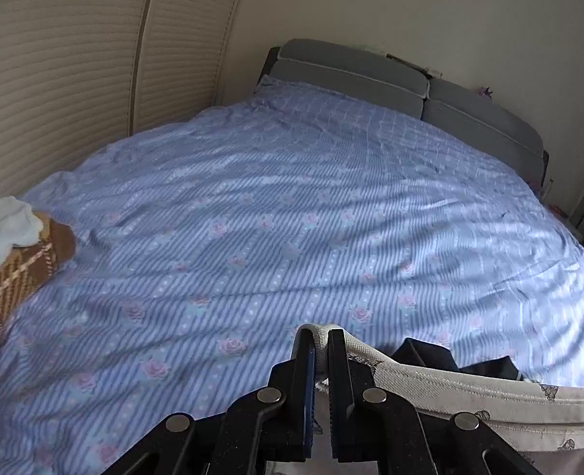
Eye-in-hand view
In camera coordinates, the blue striped bedspread near (276, 224) has a depth of 0.410m.
In camera coordinates, the cream polo shirt near (493, 398) has a depth of 0.101m.
In camera coordinates, the spot at (390, 50) has a depth of 1.578m.
In camera coordinates, the spot at (425, 19) has a depth of 1.405m.
In camera coordinates, the grey headboard near (402, 84) has a depth of 1.467m.
In camera coordinates, the spot at (455, 76) has a depth of 1.533m.
In this image, the depth of the spot at (394, 275) is roughly 0.363m.
